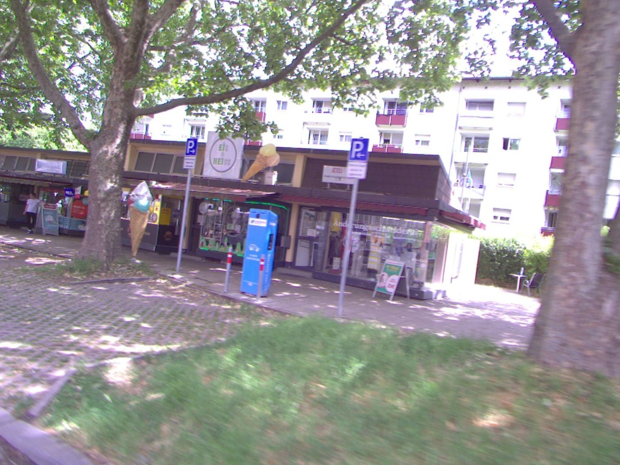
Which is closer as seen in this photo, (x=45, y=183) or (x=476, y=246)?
(x=476, y=246)

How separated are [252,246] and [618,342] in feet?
23.0

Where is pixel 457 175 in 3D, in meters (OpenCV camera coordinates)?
(12.46, -4.59, 35.72)

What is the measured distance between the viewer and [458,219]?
1220 centimetres

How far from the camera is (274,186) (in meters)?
14.2

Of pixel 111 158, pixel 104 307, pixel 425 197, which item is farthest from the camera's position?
pixel 425 197

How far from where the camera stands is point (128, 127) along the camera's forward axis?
11.1 m

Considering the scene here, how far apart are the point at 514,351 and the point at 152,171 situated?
1515cm

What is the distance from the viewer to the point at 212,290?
379 inches

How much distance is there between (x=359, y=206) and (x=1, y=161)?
23.0 m

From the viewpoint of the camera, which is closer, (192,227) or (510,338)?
(510,338)

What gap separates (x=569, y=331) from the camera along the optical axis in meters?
4.07

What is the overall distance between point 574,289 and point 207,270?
990cm

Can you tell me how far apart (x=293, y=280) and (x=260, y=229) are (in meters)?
3.40

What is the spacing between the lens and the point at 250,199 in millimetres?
14173

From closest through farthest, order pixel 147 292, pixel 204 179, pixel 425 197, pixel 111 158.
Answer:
pixel 147 292, pixel 111 158, pixel 425 197, pixel 204 179

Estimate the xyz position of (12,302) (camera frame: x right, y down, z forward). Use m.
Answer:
(-4.52, 1.04, 7.03)

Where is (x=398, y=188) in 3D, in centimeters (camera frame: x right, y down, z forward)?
(271, -127, 1297)

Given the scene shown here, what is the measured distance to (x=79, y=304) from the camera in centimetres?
730

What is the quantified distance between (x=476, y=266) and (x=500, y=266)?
346cm

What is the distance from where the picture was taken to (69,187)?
831 inches

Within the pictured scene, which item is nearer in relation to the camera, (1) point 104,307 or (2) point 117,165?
(1) point 104,307

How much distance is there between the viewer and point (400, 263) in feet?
35.5
